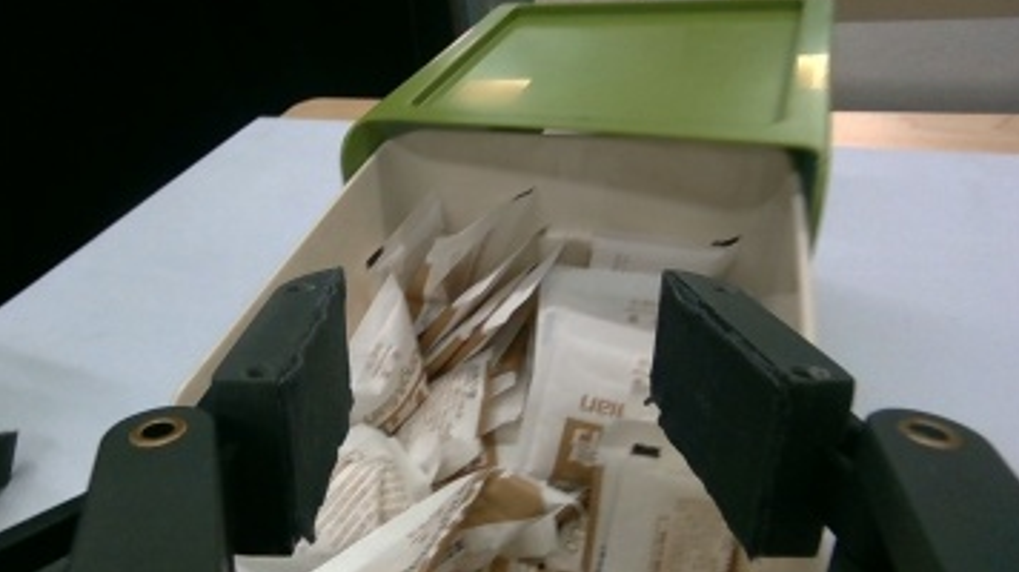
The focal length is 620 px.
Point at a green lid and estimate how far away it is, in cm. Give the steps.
Pixel: (702, 70)
Edges: (423, 68), (827, 112)
Apparent span = √((827 − 423)² + (112 − 68)²) = 406 px
Physical span ≈ 13.5 cm
Depth = focal length × physical span / apparent span = 620 × 13.5 / 406 = 20.6 cm
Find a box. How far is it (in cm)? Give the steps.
Pixel: (639, 107)
Edges: (345, 158), (825, 167)
Apparent span = √((825 − 345)² + (167 − 158)²) = 480 px
Physical span ≈ 13.9 cm
Depth = focal length × physical span / apparent span = 620 × 13.9 / 480 = 18.0 cm
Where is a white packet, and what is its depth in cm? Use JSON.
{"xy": [382, 347], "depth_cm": 20.0}
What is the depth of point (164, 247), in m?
0.419
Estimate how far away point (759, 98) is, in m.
0.179
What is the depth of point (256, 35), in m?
1.130
